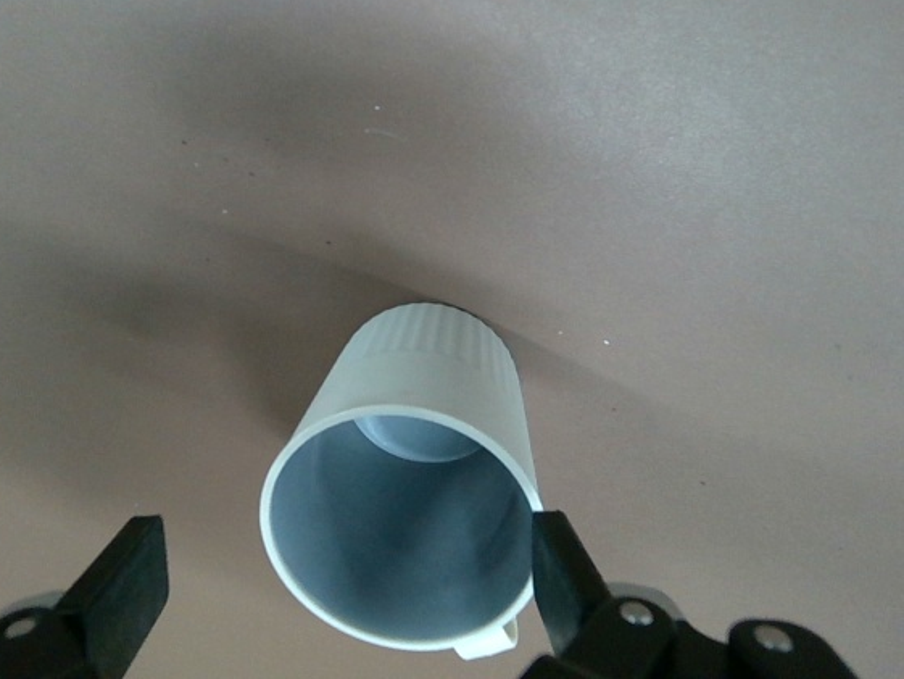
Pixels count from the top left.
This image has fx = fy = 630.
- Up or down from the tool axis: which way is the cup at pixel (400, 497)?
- Down.
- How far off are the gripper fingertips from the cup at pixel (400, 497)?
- 0.085 metres.
